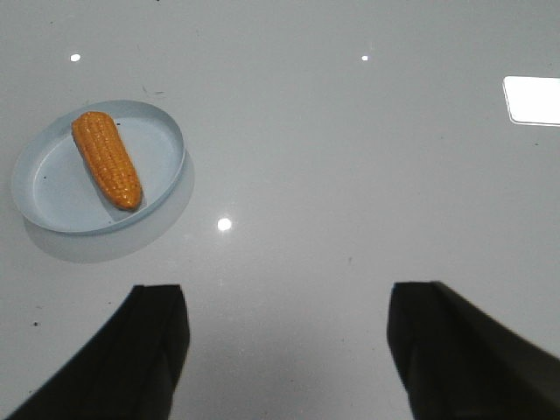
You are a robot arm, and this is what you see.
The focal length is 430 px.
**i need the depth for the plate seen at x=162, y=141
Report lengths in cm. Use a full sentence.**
From the lens, the plate seen at x=162, y=141 is about 50.3 centimetres away.

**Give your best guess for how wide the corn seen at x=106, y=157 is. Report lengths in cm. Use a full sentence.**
The estimated width of the corn seen at x=106, y=157 is 4.1 centimetres.

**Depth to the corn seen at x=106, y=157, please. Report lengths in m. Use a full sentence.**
Along the camera's viewing axis, the corn seen at x=106, y=157 is 0.439 metres out.

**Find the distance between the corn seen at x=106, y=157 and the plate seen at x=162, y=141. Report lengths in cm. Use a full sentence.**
The estimated distance from the plate seen at x=162, y=141 to the corn seen at x=106, y=157 is 7.9 centimetres.

